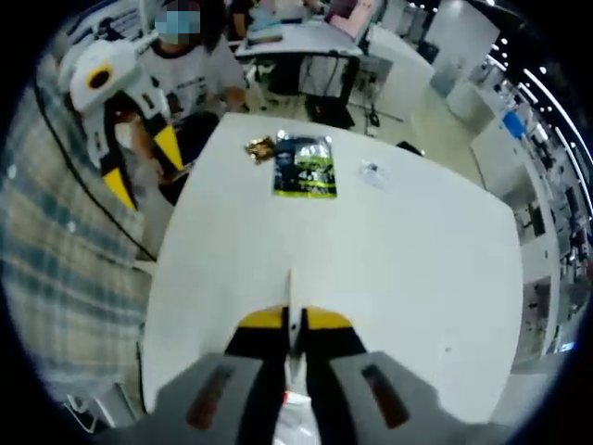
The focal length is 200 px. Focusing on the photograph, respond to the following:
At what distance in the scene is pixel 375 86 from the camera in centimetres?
146.2

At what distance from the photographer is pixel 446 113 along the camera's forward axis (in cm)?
196.8

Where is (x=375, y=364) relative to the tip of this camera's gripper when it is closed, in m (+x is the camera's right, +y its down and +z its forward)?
(0.015, -0.007, -0.080)

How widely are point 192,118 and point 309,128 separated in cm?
47.5

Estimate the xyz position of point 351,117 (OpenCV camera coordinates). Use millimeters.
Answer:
(496, -940, 1530)

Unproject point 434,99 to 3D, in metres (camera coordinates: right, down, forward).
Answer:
(2.235, -1.978, 2.092)

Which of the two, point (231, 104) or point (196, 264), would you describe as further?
point (231, 104)

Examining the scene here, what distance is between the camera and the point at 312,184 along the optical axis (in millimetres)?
349

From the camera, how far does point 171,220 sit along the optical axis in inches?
11.77

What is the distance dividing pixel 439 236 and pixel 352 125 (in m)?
1.383

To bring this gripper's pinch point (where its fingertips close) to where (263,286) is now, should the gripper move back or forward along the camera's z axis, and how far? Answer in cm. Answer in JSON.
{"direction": "forward", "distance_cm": 15.0}

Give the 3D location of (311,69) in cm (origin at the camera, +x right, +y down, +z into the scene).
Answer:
(12.2, -123.4, 123.0)

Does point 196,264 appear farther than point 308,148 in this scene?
No

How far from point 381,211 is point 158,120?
1.222 ft

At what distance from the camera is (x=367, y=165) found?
38.5 cm

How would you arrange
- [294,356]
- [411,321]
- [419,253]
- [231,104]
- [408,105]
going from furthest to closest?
[408,105]
[231,104]
[419,253]
[411,321]
[294,356]

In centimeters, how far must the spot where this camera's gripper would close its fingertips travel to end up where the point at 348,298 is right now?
18.2

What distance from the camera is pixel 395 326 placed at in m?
0.266

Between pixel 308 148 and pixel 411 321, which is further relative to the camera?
pixel 308 148

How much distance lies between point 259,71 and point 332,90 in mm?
681

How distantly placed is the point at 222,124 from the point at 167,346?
1.546 feet

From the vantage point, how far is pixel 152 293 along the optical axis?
0.246m

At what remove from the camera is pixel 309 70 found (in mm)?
1233

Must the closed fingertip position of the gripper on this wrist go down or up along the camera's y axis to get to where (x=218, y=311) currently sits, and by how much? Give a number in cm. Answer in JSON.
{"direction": "down", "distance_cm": 8.3}

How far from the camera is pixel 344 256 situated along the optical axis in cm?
30.6

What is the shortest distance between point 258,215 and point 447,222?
41.9 centimetres

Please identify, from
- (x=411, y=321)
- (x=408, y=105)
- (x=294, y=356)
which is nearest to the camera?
(x=294, y=356)
